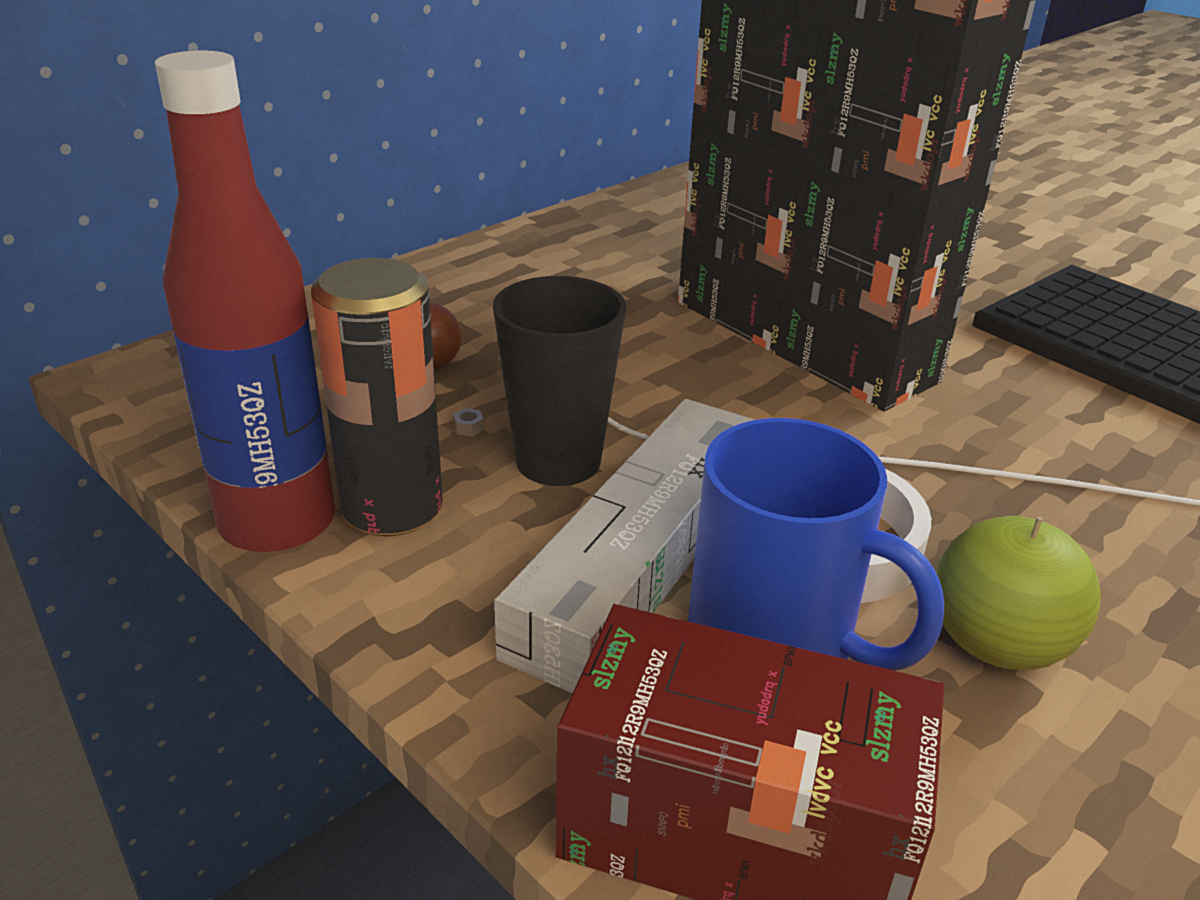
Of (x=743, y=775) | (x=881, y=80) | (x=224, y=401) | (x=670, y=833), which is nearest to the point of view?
(x=743, y=775)

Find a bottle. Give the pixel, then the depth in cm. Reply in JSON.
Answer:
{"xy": [240, 321], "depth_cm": 46.2}

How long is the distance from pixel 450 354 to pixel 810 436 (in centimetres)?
28.2

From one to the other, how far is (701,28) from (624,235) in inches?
9.07

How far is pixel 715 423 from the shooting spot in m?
0.573

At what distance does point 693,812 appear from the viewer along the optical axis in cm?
35.5

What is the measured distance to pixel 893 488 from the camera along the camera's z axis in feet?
1.823

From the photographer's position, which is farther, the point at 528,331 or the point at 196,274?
the point at 528,331

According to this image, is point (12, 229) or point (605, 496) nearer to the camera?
point (605, 496)

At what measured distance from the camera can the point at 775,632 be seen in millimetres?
438

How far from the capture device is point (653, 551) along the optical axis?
0.483m

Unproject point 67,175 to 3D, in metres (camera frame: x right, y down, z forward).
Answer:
(-0.399, -0.205, 0.796)

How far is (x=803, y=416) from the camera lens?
65.3 centimetres

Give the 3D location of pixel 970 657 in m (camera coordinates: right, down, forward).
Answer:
(0.169, 0.095, 0.487)

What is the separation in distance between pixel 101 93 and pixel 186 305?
0.432 metres

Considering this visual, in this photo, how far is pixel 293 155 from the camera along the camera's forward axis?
921 millimetres

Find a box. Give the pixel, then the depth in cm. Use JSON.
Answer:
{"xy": [745, 766], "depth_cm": 34.1}

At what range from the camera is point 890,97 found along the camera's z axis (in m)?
0.578

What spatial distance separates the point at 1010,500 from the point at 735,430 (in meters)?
0.216
